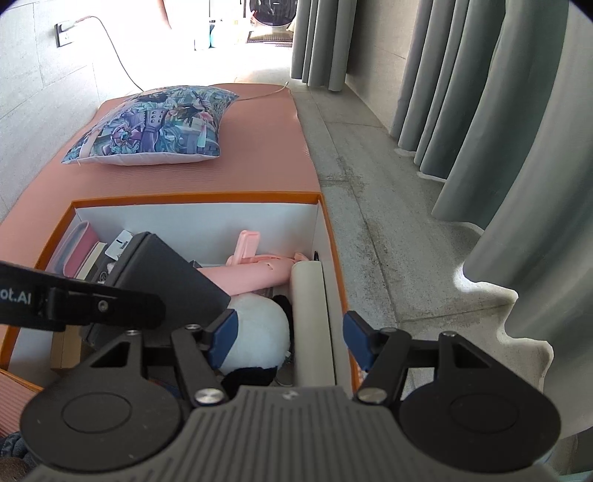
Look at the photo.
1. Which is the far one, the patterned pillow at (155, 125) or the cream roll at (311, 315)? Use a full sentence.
Comparing how far the patterned pillow at (155, 125) and the cream roll at (311, 315) are from the camera, the farther is the patterned pillow.
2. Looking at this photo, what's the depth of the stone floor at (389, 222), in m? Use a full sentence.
The range from the camera to the stone floor at (389, 222) is 0.443 m.
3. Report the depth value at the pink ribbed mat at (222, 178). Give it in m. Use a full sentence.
From the lens, the pink ribbed mat at (222, 178) is about 0.480 m away.
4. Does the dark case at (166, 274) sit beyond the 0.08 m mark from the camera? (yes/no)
yes
